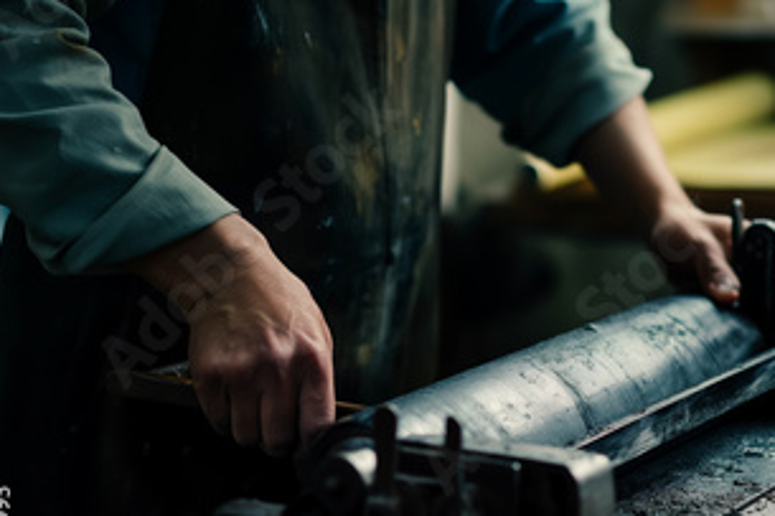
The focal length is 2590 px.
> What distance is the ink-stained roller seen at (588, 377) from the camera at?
5.2 feet
